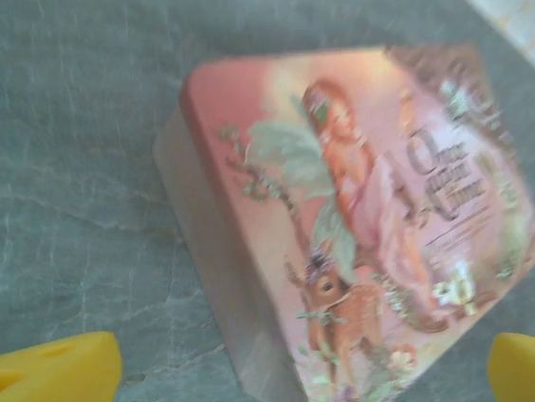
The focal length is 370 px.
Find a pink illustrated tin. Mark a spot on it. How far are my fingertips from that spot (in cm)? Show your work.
Where the fingertips would meet: at (303, 351), depth ≈ 9.4 cm
Pink illustrated tin: at (351, 198), depth ≈ 19.1 cm
Forward = object depth - fingertip depth = 19.1 - 9.4 = 9.7 cm
Right of the fingertips ≈ 2.6 cm
Down from the fingertips ≈ -4.2 cm
Straight-line distance = √(forward² + right² + down²) = √(9.7² + 2.6² + (-4.2)²) = 10.9 cm
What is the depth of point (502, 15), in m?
0.527
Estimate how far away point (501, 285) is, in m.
0.250
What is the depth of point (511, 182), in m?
0.282
